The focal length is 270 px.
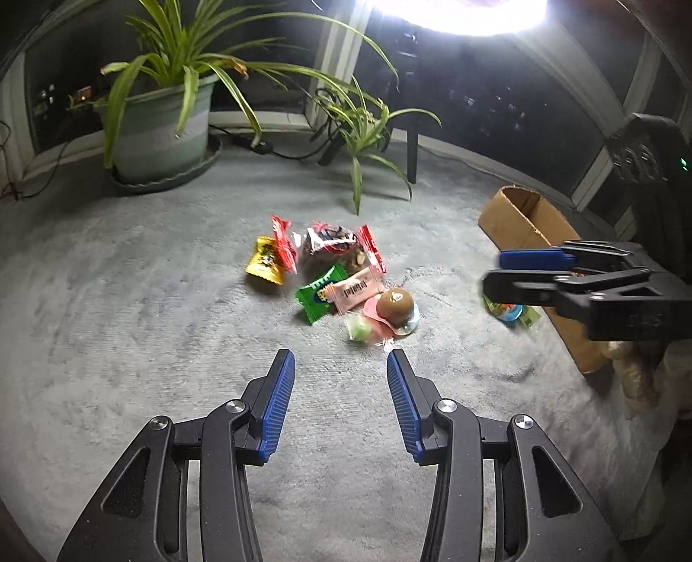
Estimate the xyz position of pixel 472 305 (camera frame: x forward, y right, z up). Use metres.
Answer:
(0.229, 0.124, -0.018)

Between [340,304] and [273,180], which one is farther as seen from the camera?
[273,180]

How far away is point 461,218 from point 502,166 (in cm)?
37.1

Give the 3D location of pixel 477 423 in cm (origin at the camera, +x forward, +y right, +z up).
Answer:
(6.8, 4.3, -4.3)

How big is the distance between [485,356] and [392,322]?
0.091 metres

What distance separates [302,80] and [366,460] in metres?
0.487

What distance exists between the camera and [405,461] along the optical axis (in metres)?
0.137

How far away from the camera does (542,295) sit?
4.07 inches

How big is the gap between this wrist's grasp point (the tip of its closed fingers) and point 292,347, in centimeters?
5.0

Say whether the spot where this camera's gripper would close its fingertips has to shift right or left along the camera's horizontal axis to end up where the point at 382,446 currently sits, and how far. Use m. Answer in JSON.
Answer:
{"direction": "right", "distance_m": 0.026}

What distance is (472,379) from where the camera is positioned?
18.2cm

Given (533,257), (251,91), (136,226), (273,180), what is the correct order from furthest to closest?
(251,91), (273,180), (136,226), (533,257)

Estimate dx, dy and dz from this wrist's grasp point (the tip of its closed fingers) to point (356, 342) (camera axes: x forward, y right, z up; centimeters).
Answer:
(5.2, 1.1, -0.4)

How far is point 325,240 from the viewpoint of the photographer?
0.196 meters

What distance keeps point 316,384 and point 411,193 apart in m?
0.267

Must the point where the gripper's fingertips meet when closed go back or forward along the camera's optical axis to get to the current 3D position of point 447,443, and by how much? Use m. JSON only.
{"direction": "back", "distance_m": 0.067}

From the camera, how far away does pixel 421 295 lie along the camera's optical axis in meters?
0.222

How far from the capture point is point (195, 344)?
0.153m

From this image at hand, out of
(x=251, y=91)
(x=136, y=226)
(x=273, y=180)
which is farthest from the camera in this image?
(x=251, y=91)

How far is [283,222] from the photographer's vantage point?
208 millimetres

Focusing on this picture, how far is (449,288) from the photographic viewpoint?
235mm

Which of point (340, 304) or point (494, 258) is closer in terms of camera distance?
point (340, 304)

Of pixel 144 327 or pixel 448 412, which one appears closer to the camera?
pixel 448 412

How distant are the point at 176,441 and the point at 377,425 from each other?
121mm

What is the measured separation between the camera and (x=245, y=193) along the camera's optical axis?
0.253 m

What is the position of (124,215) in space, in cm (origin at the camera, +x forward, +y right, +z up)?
(20.2, -22.6, 7.5)

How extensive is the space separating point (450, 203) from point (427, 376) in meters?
0.257
